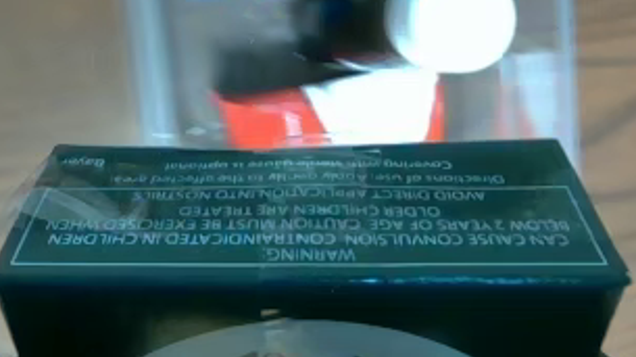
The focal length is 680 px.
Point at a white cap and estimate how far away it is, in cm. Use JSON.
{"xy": [449, 15], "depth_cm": 17.9}
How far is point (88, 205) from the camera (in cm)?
7.1
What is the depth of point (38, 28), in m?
0.276
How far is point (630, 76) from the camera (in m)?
0.320
